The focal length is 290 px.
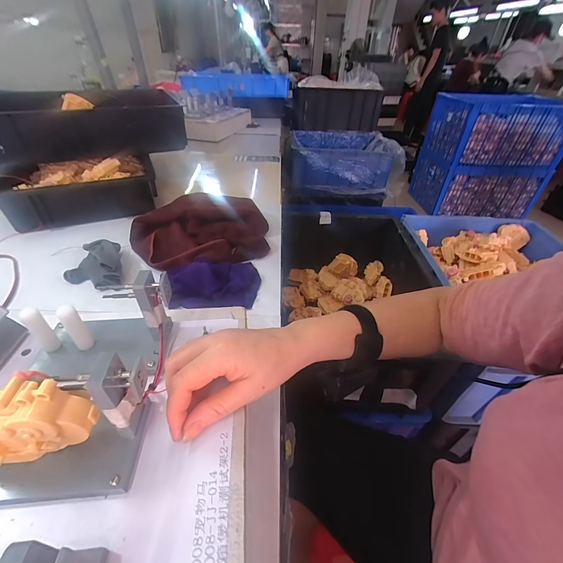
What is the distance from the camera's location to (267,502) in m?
0.27

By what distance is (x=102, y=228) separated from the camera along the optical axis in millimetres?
632

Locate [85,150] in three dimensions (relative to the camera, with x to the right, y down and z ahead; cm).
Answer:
(-46.1, -30.7, 67.2)

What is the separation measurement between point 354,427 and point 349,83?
2.21 meters

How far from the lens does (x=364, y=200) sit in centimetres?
161.9

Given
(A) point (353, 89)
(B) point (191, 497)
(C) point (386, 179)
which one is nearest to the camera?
(B) point (191, 497)

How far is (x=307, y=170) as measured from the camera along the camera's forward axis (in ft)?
4.89

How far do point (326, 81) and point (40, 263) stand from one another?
1.99 meters

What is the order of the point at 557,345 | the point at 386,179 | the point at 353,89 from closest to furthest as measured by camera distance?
the point at 557,345
the point at 386,179
the point at 353,89

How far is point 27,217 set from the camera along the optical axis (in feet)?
1.91

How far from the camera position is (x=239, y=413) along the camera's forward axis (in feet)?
0.82

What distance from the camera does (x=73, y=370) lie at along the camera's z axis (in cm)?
27.3

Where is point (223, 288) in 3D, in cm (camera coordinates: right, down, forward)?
(-9.1, 1.1, 44.6)

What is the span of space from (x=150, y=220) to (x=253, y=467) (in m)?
0.49

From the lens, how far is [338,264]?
88.8cm

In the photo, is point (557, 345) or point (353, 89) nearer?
point (557, 345)

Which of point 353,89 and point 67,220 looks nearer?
point 67,220

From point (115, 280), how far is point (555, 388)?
0.54 meters

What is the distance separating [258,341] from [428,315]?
20.0 cm

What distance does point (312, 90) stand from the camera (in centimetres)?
192.9

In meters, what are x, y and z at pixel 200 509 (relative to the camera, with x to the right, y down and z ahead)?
(-0.056, 0.158, 0.199)

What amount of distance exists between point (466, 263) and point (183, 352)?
2.547 ft

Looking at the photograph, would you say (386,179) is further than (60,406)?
Yes
